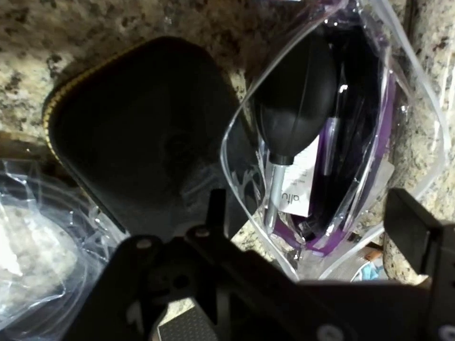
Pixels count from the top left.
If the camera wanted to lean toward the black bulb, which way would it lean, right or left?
right
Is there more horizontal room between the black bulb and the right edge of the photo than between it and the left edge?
no
